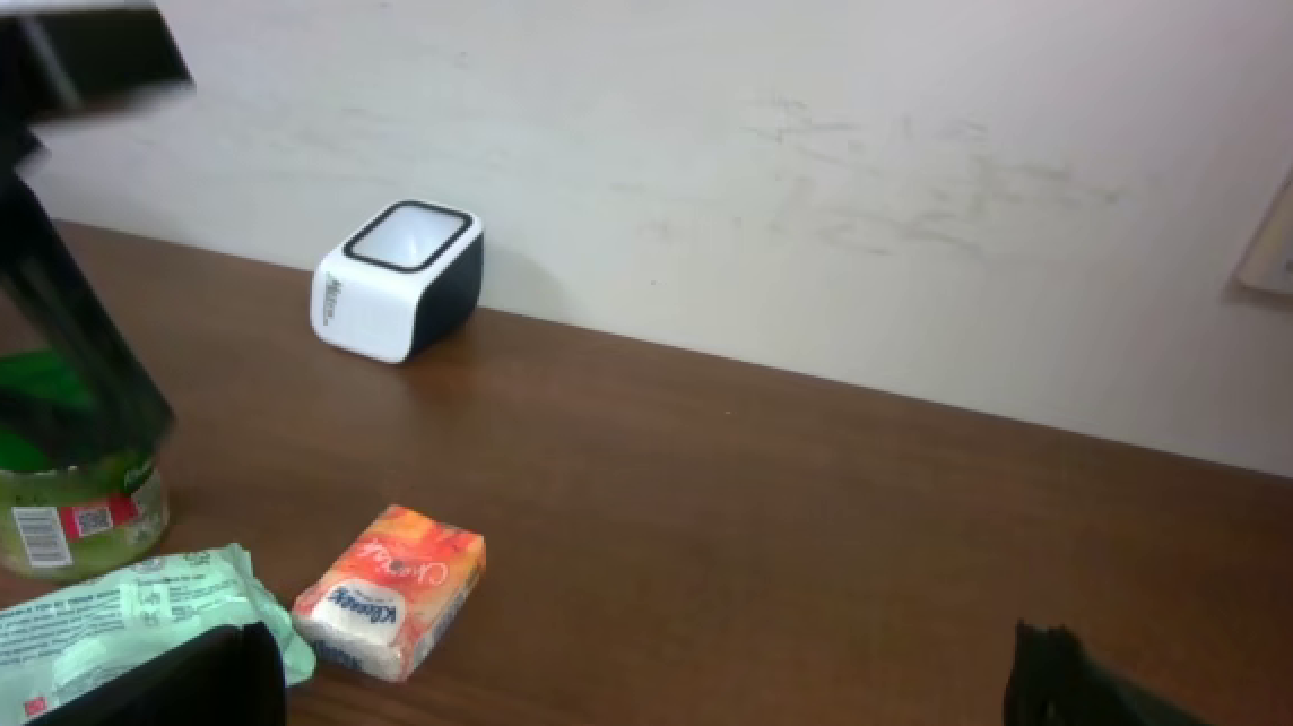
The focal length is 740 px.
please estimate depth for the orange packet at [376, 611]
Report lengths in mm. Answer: About 296mm.
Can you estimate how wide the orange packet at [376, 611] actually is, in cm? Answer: About 7.8cm.
